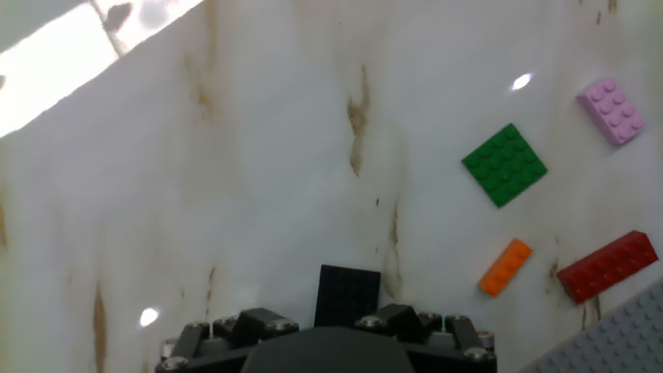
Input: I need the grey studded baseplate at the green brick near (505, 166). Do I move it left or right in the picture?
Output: Left.
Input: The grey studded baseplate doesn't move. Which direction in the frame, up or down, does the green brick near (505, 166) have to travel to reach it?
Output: Down.
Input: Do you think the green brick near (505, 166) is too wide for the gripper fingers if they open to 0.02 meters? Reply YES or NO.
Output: YES.
